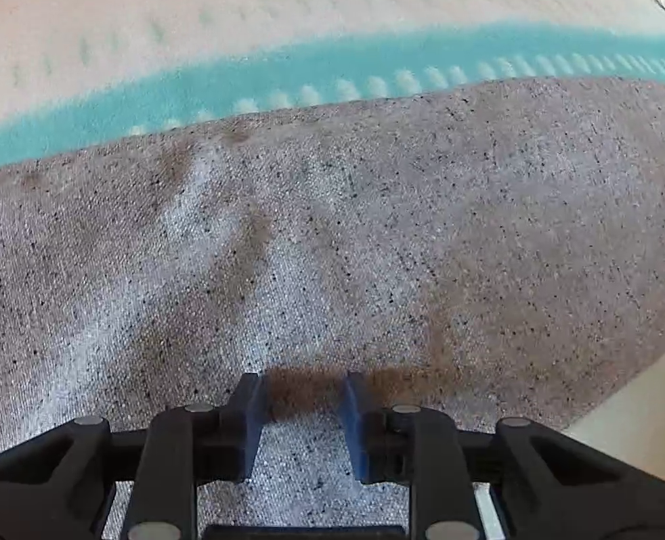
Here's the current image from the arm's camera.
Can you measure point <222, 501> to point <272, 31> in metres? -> 0.232 m.
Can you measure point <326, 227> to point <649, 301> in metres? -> 0.167 m.
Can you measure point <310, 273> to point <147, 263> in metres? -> 0.060 m.
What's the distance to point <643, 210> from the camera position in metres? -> 0.246 m.
